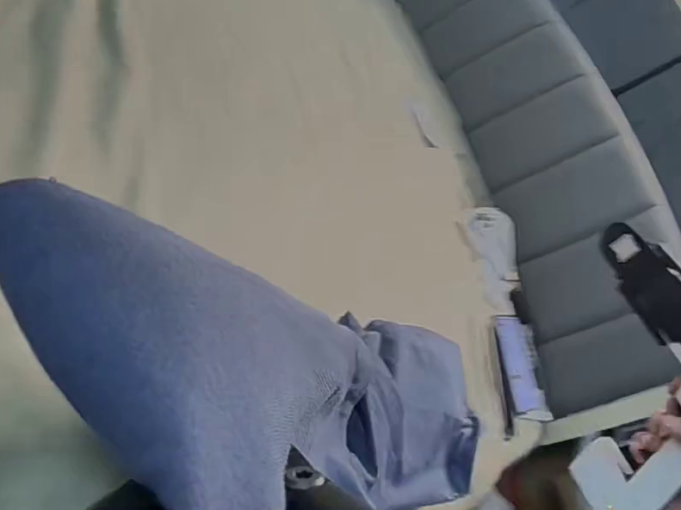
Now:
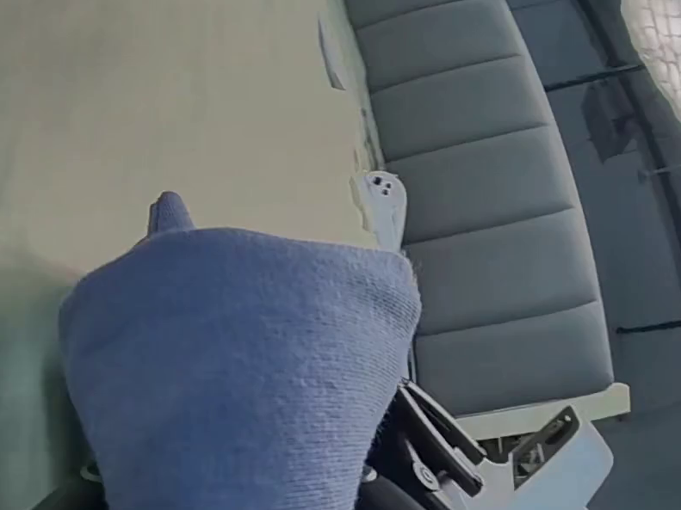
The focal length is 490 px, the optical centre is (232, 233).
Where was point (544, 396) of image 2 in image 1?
[654, 382]
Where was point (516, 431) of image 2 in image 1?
[634, 413]
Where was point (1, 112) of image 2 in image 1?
[253, 255]
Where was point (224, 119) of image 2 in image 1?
[355, 215]
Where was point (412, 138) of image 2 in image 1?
[509, 169]
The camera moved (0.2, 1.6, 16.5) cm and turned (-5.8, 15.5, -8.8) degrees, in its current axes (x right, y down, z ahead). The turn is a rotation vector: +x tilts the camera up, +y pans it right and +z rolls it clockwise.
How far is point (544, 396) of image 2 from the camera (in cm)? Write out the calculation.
Same point in image 1: (654, 382)
Lens distortion: too large to triangulate
Estimated depth ≈ 66.6 cm
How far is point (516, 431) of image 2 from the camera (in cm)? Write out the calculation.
Same point in image 1: (634, 413)
Lens distortion: too large to triangulate
Estimated depth ≈ 65.6 cm
